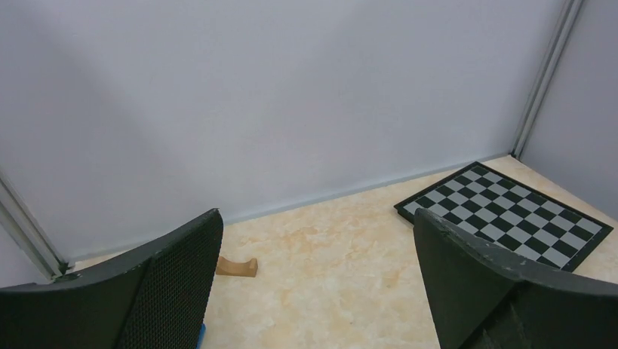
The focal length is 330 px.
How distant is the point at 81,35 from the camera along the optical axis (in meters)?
0.485

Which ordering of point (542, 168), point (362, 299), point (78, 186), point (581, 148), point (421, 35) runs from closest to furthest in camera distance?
point (362, 299), point (78, 186), point (421, 35), point (581, 148), point (542, 168)

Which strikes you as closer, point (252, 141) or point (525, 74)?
point (252, 141)

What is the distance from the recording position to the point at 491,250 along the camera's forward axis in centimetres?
9.3

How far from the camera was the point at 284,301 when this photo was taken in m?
0.564

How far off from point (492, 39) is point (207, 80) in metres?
0.627

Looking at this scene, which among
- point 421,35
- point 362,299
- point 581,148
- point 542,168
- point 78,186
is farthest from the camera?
point 542,168

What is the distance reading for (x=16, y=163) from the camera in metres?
0.547

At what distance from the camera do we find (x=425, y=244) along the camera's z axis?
131mm

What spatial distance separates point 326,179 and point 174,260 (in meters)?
0.685

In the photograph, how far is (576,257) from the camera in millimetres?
590

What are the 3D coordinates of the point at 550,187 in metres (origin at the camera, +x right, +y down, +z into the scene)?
(0.607, 0.032, 0.796)

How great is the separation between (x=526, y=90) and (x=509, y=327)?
3.184 ft

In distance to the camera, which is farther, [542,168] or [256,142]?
[542,168]

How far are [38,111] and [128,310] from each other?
60.0cm

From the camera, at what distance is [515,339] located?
71 millimetres

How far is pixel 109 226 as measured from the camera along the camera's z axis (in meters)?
0.661

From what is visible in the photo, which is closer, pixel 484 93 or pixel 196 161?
pixel 196 161

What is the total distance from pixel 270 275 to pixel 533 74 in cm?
82.0

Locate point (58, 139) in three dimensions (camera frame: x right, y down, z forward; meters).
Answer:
(-0.418, -0.058, 0.549)

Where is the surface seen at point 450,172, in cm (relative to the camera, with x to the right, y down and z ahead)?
(38.5, -0.6, 87.2)

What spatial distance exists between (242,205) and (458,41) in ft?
1.956

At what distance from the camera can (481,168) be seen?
32.90 inches
